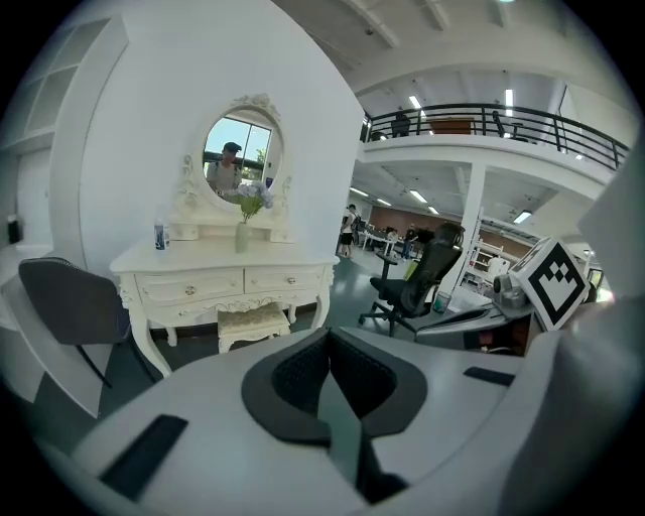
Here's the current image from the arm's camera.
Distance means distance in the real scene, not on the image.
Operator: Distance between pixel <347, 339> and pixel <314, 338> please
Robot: 0.021 m
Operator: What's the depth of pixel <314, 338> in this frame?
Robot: 0.094 m
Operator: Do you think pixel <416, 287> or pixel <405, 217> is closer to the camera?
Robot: pixel <416, 287>
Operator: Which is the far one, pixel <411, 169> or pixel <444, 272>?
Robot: pixel <411, 169>
